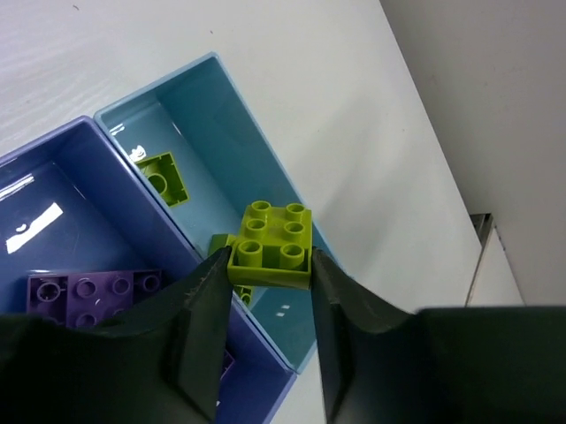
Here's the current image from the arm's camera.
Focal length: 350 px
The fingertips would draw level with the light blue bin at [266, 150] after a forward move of 7.4 centimeters.
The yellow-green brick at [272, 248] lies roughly 0.9 centimeters from the fingertips.
